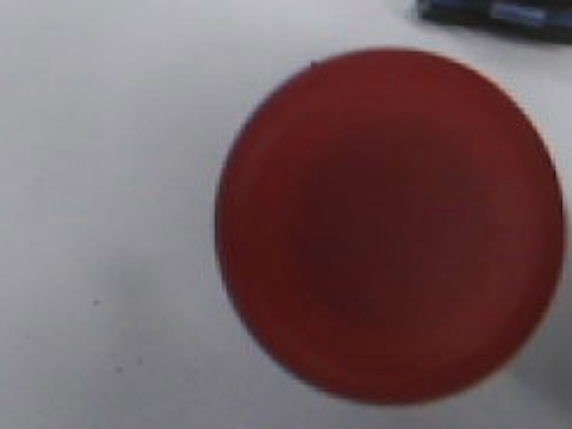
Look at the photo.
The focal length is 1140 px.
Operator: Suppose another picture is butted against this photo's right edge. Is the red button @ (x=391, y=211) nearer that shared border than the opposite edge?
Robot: yes
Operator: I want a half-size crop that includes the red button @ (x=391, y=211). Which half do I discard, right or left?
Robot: left
